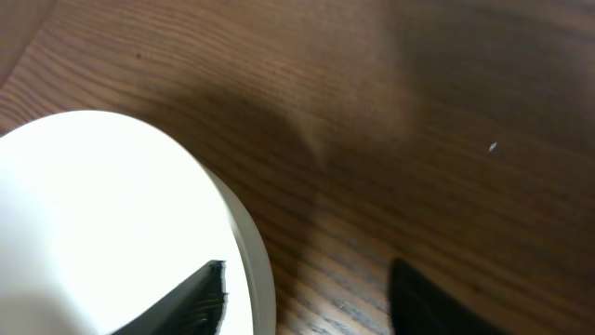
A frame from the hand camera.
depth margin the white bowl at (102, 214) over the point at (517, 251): 3.3 centimeters.
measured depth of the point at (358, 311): 14.8 centimeters.
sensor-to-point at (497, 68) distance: 15.6 centimeters.
